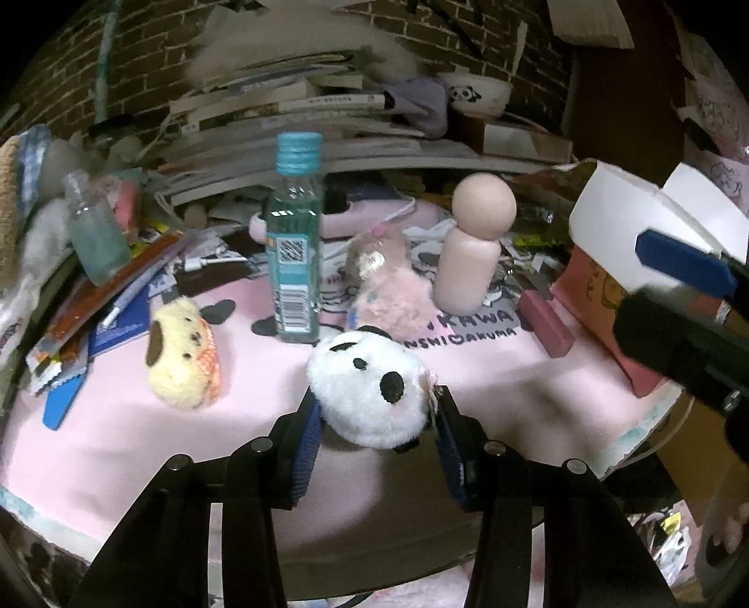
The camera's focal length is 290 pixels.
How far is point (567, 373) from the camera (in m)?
0.170
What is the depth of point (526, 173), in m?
0.303
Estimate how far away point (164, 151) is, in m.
0.238
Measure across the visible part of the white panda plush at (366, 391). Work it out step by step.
Real span: about 4.4 cm
Edge pixels: (336, 432), (402, 345)
Span in pixels = sqrt((402 - 336)^2 + (432 - 345)^2) = 109 px
